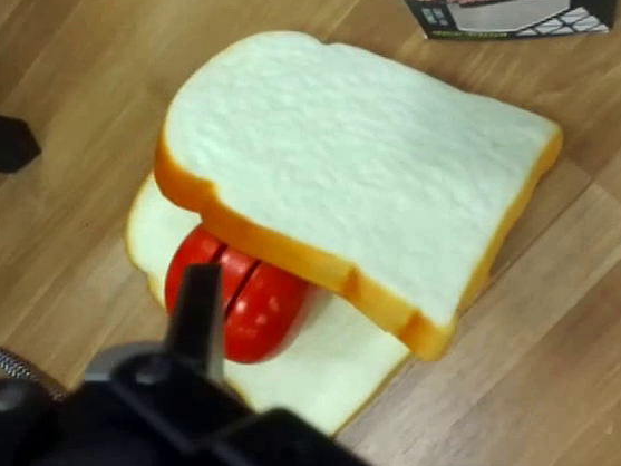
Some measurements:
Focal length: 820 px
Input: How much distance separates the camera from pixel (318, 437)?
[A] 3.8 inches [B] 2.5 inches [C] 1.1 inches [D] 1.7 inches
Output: [A] 3.8 inches
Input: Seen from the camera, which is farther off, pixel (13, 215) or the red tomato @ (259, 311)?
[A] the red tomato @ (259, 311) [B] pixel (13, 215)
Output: [B] pixel (13, 215)
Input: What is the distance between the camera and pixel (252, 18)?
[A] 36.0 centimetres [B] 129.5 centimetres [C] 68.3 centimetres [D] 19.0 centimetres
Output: [A] 36.0 centimetres
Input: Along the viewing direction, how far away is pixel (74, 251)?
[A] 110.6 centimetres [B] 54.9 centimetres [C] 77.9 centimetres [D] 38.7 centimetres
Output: [D] 38.7 centimetres
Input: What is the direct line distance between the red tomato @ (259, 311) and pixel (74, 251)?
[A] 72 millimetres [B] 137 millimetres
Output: [B] 137 millimetres
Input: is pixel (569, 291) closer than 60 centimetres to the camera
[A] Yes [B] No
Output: [A] Yes
